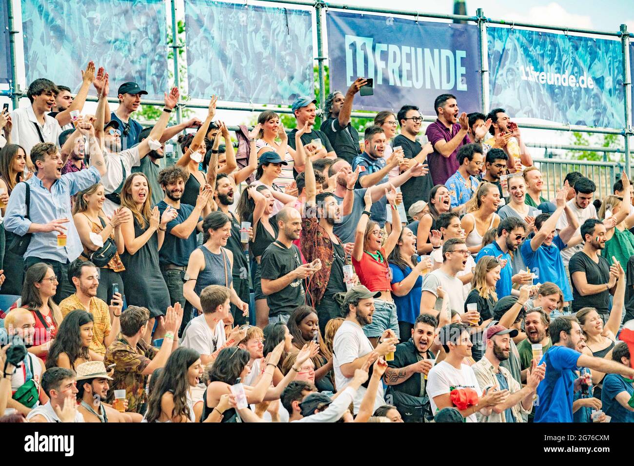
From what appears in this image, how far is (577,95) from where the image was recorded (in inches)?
575

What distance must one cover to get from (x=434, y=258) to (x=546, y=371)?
5.96 feet

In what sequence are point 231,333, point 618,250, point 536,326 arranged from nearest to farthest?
point 231,333, point 536,326, point 618,250

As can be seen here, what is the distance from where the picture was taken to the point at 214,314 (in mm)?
9203

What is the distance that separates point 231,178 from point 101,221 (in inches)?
69.8

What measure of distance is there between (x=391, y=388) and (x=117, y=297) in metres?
2.41

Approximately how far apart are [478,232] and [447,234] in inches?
26.2

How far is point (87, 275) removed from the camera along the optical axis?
29.6 feet

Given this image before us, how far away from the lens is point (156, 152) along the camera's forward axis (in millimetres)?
10719

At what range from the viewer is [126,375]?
8680 millimetres

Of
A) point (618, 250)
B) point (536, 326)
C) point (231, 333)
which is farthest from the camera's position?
point (618, 250)

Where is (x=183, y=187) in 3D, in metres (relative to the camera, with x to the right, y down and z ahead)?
(-1.20, -0.41, 10.27)

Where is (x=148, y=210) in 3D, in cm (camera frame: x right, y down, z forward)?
(-147, -19, 996)

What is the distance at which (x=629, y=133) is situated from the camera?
1492 centimetres

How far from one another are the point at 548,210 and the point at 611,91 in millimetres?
3018

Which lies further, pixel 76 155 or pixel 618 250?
pixel 618 250

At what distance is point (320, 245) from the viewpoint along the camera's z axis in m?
10.4

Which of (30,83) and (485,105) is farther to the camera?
(485,105)

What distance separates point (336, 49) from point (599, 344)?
440cm

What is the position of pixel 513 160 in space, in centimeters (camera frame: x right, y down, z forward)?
(228, -84, 1323)

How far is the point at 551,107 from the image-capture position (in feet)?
47.1

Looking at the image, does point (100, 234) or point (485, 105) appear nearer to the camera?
point (100, 234)

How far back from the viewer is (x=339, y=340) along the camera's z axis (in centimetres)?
942
